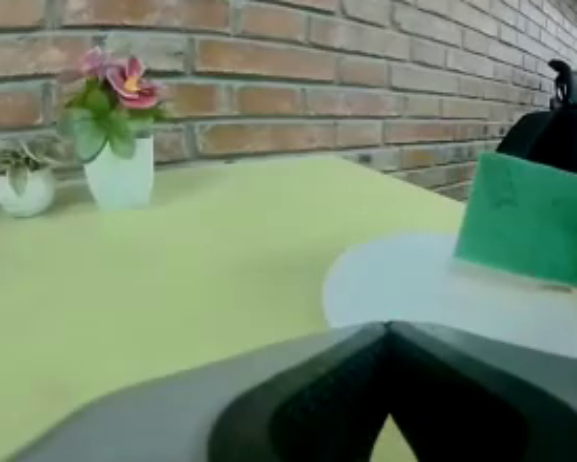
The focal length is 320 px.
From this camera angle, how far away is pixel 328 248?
252 millimetres

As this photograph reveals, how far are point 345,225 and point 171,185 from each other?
22.4 centimetres

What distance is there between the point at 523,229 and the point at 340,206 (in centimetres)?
19.7

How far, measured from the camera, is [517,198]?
153 millimetres

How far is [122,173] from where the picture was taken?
11.67 inches

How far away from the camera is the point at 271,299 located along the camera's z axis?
19.9cm

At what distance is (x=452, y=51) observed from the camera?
0.591 meters

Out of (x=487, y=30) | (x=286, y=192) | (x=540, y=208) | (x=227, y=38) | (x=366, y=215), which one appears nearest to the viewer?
(x=540, y=208)

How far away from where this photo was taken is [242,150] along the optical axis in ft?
1.613

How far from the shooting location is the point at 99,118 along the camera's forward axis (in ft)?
0.828

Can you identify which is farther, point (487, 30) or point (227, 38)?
point (487, 30)

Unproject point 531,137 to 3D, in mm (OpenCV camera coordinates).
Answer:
(467, -171, 476)

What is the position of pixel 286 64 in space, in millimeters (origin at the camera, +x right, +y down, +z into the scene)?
(-13, -261, 462)

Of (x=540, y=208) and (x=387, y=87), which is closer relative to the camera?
(x=540, y=208)

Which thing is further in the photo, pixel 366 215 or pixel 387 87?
pixel 387 87

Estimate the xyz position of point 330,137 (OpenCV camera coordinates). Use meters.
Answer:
(0.072, -0.168, 0.551)

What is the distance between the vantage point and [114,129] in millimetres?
262

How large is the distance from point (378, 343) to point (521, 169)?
0.136 m

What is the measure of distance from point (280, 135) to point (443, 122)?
42.7 cm

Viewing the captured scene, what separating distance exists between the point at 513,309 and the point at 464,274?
1.75 inches

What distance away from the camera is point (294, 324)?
0.178 m

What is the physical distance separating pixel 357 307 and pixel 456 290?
6.9cm

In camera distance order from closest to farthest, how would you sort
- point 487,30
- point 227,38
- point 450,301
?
point 450,301 < point 227,38 < point 487,30
